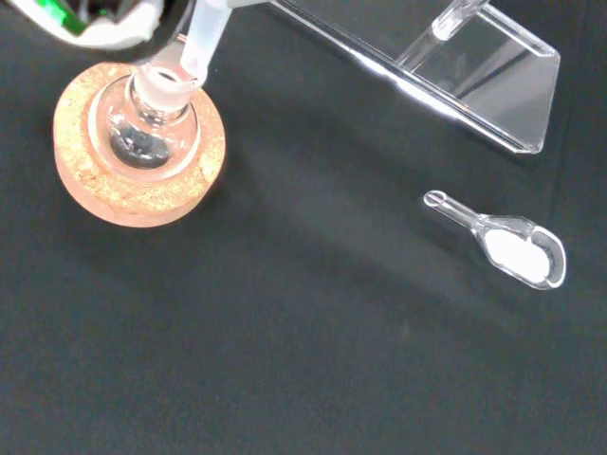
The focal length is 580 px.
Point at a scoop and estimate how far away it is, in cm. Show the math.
Pixel: (517, 245)
Endpoints: (425, 195), (566, 273)
Span in pixels = √((566 − 425)² + (273 − 195)²) = 161 px
Real span ≈ 10.8 cm
Depth = focal length × real span / span in pixels = 580 × 10.8 / 161 = 38.9 cm
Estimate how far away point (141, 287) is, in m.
0.286
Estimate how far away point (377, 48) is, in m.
0.382
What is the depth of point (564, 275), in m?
0.397
